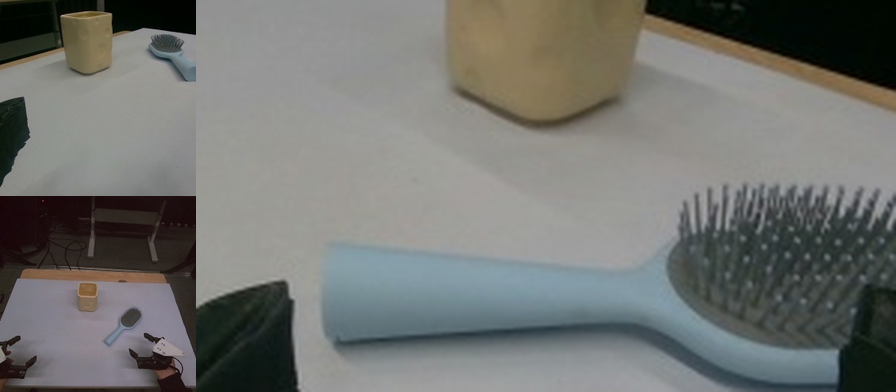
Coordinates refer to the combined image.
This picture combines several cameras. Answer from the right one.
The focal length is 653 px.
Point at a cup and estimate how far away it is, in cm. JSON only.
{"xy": [549, 13], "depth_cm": 29.4}
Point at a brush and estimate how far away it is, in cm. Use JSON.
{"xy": [676, 288], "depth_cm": 20.6}
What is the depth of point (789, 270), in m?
0.200
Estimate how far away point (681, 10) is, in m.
1.632
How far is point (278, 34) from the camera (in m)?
0.419
